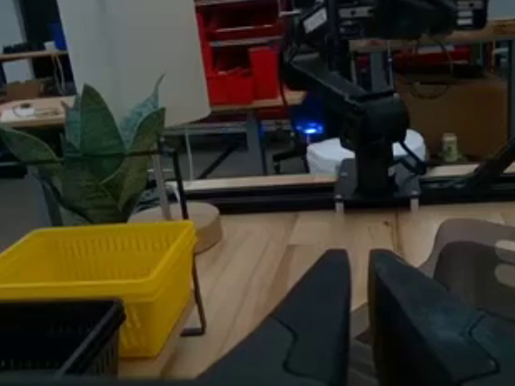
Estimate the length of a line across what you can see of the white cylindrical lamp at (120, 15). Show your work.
Real size ≈ 15.3 cm
Opposite edges: (61, 25), (193, 5)
Size in the image = √((193 − 61)² + (25 − 5)²) = 134 px
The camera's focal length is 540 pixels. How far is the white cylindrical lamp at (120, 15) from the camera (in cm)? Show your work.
Distance from the camera = focal length × real size / size in the image = 540 × 15.3 / 134 = 61.7 cm
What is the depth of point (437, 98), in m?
2.556
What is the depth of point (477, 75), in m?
2.617
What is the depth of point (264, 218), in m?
0.806
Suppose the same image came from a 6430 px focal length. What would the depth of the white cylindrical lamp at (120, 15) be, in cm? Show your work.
Distance from the camera = focal length × real size / size in the image = 6430 × 15.3 / 134 = 734.2 cm
